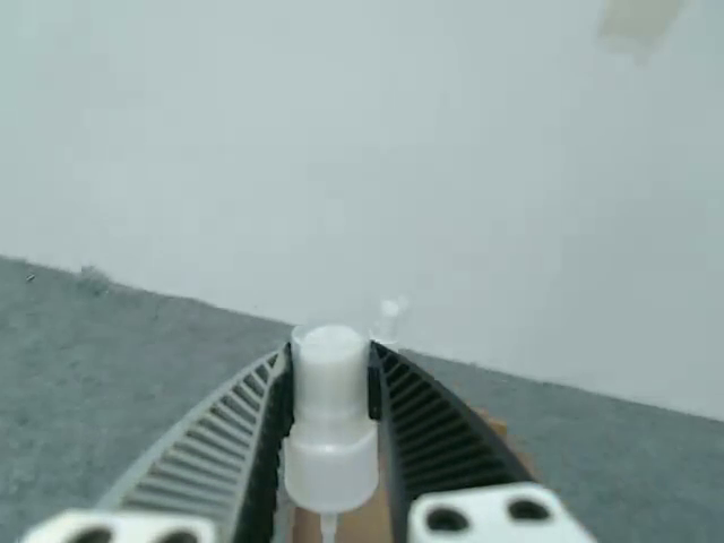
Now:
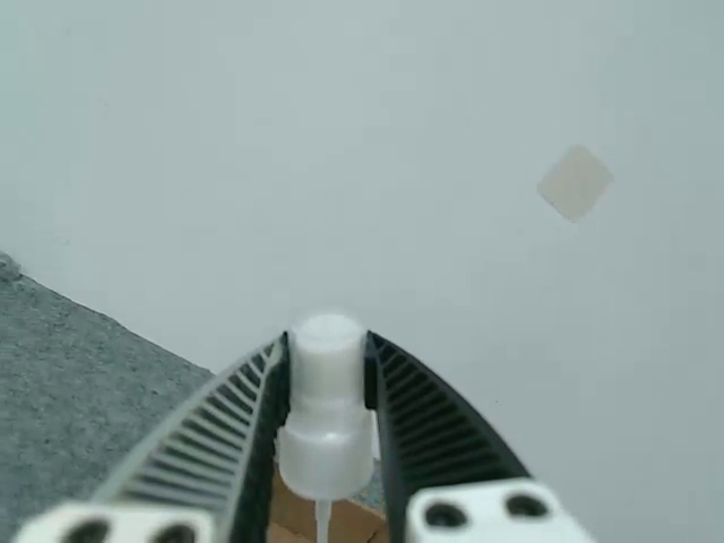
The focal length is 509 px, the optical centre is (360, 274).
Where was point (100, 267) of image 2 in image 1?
[170, 256]
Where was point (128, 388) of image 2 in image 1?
[228, 360]
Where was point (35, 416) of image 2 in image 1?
[151, 405]
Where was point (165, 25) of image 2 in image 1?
out of view
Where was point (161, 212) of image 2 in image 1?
[206, 188]
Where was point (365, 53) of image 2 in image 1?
out of view
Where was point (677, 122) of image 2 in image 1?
out of view
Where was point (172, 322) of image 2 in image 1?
[251, 290]
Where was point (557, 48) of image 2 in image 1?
out of view
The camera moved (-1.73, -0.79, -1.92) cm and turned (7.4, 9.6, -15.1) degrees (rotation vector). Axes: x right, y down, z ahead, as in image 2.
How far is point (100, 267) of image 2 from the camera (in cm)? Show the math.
In image 1: (170, 256)
Lens distortion: small
Without the rotation = (170, 256) rotated by (-7.4, -9.6, 15.1) degrees = (71, 258)
Parallax in x = 71 - 100 = -29 px
Pixels from centre = 71 - 360 = -289 px
Depth = (focal length * move right - pixels from centre * move ahead) / parallax = (509 * (-1.73) - (-289) * (-1.92)) / (-29) = (-880.57 - 554.88) / (-29) = -1435.45 / (-29) = 49.5 cm
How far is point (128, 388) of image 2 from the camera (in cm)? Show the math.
In image 1: (228, 360)
Lens distortion: small
Without the rotation = (228, 360) rotated by (-7.4, -9.6, 15.1) degrees = (98, 384)
Parallax in x = 98 - 128 = -30 px
Pixels from centre = 98 - 360 = -262 px
Depth = (focal length * move right - pixels from centre * move ahead) / parallax = (509 * (-1.73) - (-262) * (-1.92)) / (-30) = (-880.57 - 503.04) / (-30) = -1383.61 / (-30) = 46.1 cm
